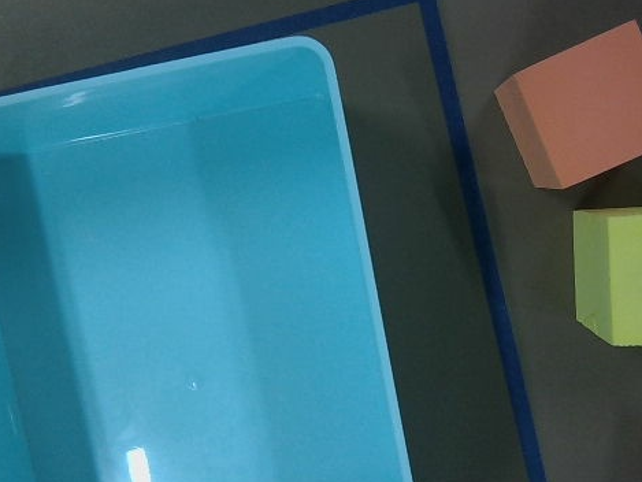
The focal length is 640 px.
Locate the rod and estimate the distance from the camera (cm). not in view
Distance of the spot at x=310, y=41 relative to the spot at x=355, y=59 (cm)? approximately 10.3 centimetres
How far is the spot at x=294, y=352 from where the picture was taken (cm)? approximately 37.5 centimetres
